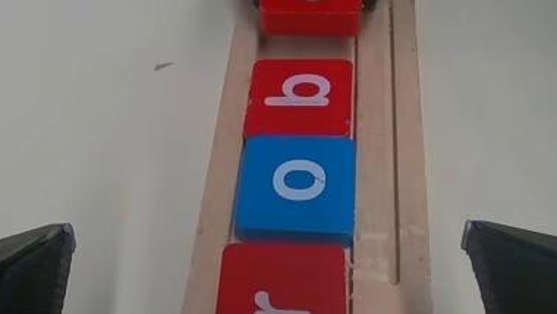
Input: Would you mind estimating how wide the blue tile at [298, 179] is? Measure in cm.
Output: 2.7 centimeters.
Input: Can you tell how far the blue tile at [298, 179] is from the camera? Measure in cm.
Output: 14.2 centimeters.
